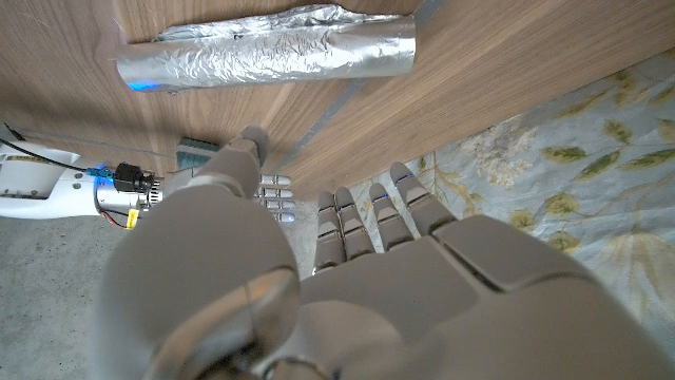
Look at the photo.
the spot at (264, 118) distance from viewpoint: 390 mm
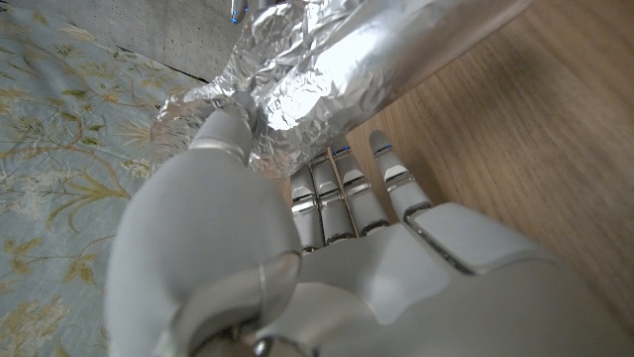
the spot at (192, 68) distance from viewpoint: 937 mm
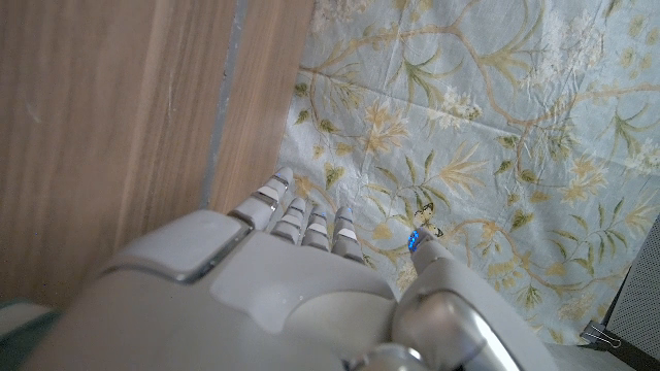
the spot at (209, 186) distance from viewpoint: 230 mm
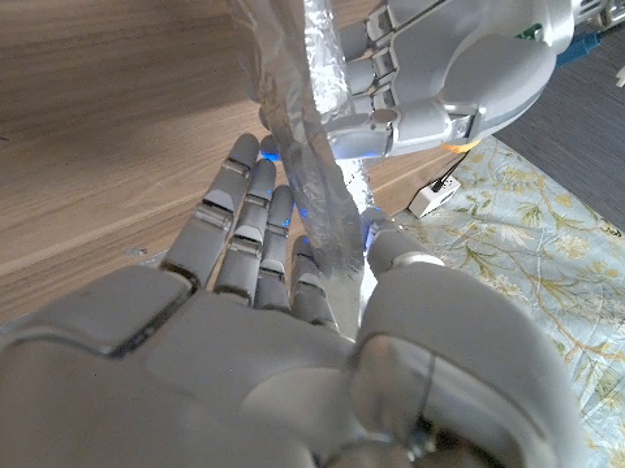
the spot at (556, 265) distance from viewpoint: 728 mm
